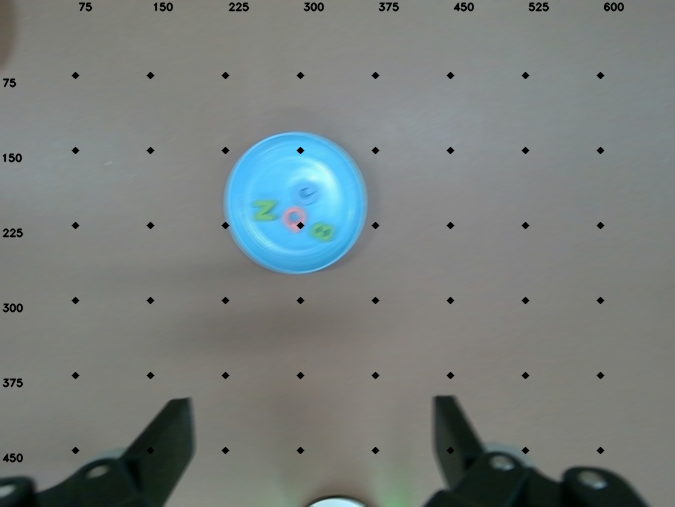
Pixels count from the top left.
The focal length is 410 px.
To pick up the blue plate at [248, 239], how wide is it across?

0.197 m

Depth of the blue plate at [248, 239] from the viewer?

0.596 m

